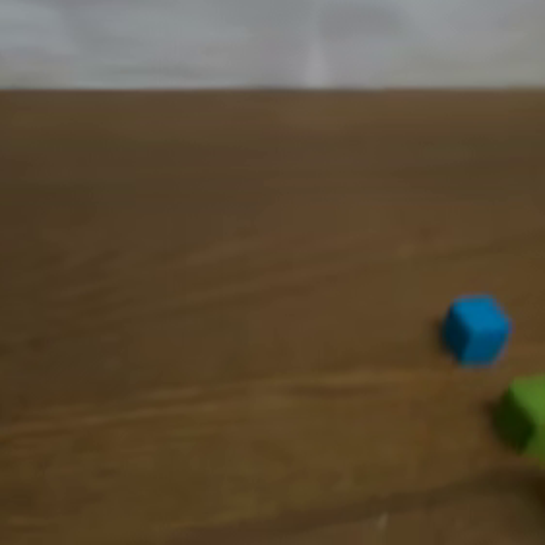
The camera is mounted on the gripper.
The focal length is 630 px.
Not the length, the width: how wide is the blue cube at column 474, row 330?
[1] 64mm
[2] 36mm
[2]
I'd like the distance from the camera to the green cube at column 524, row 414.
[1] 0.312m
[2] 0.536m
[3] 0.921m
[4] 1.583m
[1]
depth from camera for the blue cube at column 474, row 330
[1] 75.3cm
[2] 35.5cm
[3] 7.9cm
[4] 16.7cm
[2]
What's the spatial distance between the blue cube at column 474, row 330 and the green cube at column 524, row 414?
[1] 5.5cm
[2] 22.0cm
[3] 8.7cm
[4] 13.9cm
[1]
